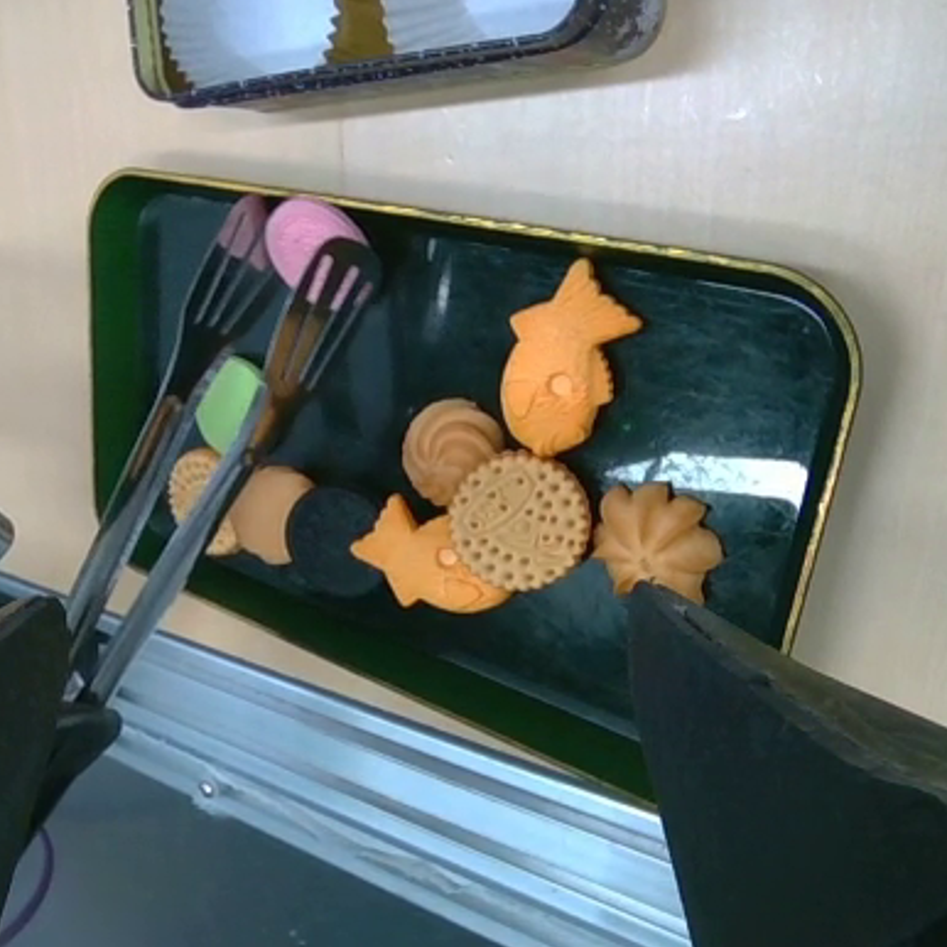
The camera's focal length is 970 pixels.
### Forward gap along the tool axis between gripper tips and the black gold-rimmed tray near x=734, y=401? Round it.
About 0.13 m.

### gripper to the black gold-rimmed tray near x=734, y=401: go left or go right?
Right.

